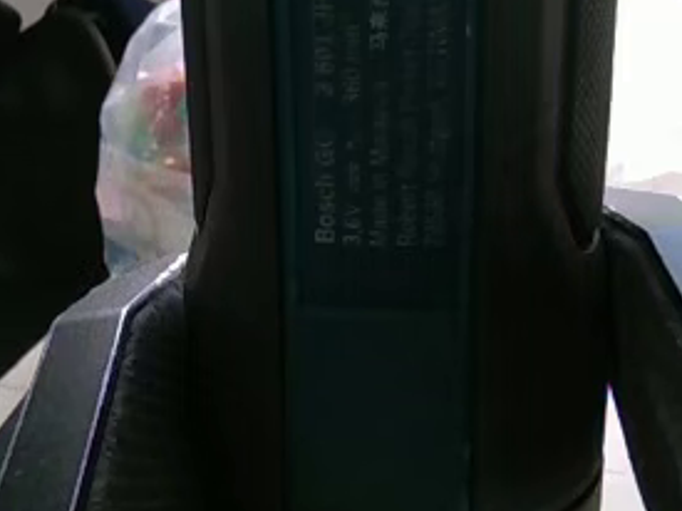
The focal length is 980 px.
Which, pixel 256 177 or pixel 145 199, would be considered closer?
pixel 256 177

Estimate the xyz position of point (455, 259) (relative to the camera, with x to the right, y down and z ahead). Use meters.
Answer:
(0.008, 0.000, 0.070)

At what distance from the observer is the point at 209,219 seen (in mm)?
76

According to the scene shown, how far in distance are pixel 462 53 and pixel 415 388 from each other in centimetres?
2.5

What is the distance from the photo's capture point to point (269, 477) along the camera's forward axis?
0.08m

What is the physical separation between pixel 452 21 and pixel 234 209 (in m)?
0.02

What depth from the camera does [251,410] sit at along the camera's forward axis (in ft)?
0.25

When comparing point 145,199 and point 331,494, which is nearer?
point 331,494

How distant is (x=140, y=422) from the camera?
0.07 metres

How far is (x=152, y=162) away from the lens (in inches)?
18.15

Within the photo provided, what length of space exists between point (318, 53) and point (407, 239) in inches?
0.57

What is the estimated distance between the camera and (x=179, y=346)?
81mm

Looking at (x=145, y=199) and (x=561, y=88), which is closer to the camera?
(x=561, y=88)

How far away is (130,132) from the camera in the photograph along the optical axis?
1.558 feet

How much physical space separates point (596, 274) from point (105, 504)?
41 millimetres

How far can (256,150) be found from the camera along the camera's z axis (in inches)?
2.77

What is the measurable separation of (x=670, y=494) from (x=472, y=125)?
3.1cm

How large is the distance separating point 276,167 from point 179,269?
20mm

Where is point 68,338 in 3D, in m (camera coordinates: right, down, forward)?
(-0.022, 0.007, 0.077)

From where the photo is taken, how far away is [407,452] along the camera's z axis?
0.247 ft

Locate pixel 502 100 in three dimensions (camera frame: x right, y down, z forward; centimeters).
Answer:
(1.1, -1.1, 6.6)
